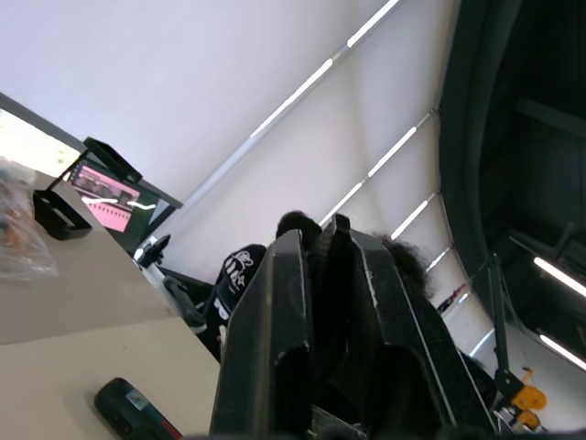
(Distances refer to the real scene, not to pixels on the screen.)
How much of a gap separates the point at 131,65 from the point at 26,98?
276 millimetres

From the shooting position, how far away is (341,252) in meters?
0.081

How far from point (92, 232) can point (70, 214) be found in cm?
7.3

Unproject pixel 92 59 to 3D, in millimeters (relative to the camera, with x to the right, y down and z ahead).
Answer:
(-505, -406, 908)

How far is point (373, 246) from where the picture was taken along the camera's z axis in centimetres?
8.0

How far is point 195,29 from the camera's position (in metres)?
1.065

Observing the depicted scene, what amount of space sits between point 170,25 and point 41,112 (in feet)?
1.344

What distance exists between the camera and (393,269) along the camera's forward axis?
0.240 ft

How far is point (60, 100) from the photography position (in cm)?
91.1

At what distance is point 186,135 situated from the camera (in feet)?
4.265

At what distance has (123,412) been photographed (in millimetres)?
350

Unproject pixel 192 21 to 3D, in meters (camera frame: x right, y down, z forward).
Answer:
(-0.290, -0.574, 1.043)

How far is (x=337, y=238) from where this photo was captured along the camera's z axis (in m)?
0.082

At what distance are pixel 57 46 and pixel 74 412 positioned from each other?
826 mm

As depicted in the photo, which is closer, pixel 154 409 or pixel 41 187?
pixel 154 409

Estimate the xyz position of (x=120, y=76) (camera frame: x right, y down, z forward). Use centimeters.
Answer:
(-47.6, -39.5, 99.4)

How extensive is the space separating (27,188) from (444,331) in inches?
23.58

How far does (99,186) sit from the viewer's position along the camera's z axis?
927 millimetres

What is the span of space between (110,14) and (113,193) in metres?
0.444
